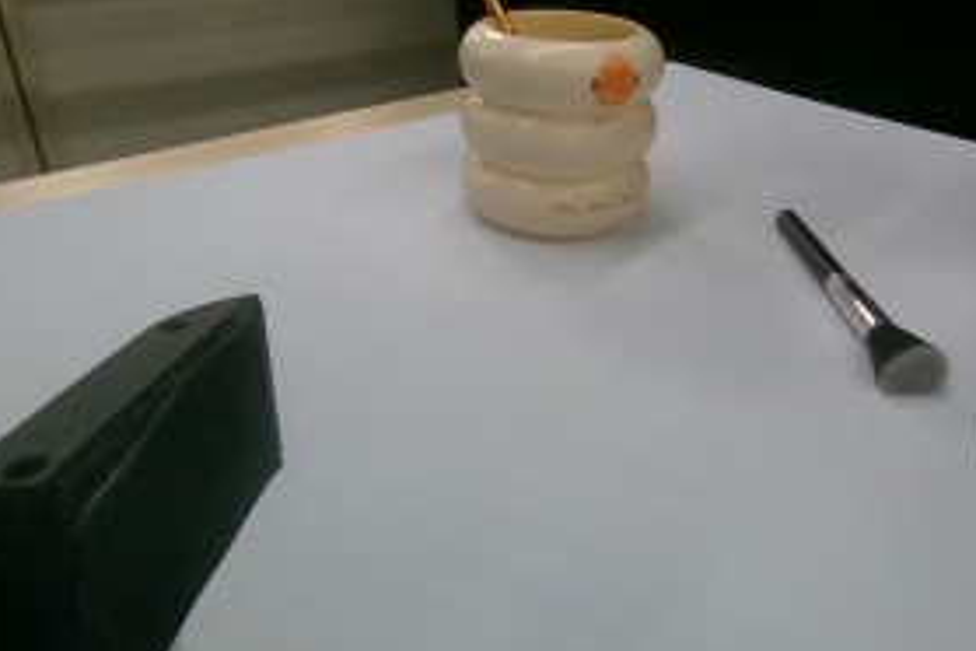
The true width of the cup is 9.8 centimetres.
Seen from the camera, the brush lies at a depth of 32.5 centimetres.
